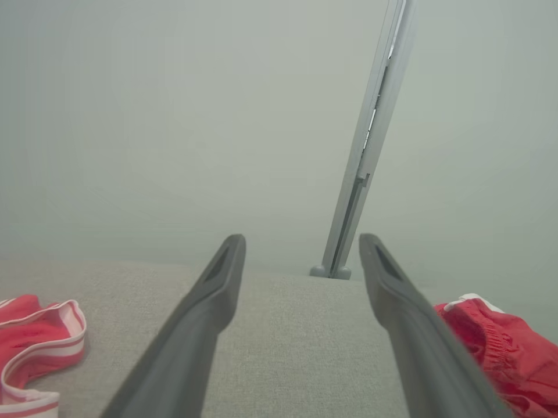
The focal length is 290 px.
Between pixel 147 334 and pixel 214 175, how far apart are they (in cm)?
37.5

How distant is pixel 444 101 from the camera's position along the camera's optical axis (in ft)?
2.029

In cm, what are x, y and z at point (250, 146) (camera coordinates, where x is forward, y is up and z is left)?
(60.3, 13.0, 5.8)

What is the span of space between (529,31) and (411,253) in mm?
590

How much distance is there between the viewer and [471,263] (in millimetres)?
760

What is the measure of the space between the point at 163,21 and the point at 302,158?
13.96 inches

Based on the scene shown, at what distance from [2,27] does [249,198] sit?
49.5 cm

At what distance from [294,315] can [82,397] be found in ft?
0.682

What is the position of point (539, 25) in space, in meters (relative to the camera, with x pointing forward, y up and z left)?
(0.567, 0.420, -0.591)

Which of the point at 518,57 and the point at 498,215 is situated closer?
the point at 518,57

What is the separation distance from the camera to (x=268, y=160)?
2.029 feet

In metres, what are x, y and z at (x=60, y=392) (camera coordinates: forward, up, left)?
(0.225, -0.138, 0.164)

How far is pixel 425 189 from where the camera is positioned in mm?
685

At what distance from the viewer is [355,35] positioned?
0.557m

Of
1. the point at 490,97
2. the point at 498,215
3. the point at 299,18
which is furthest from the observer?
the point at 498,215

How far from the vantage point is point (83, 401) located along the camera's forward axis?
0.221 m

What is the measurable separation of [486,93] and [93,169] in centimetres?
85.7

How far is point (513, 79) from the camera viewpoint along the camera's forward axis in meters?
0.606

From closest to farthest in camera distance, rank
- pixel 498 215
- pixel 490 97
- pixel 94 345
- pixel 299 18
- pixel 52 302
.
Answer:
1. pixel 94 345
2. pixel 52 302
3. pixel 299 18
4. pixel 490 97
5. pixel 498 215

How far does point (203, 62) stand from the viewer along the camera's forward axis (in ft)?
1.761

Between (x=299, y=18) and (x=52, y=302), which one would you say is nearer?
(x=52, y=302)

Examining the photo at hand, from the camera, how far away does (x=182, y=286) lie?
378mm

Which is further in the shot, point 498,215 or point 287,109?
point 498,215
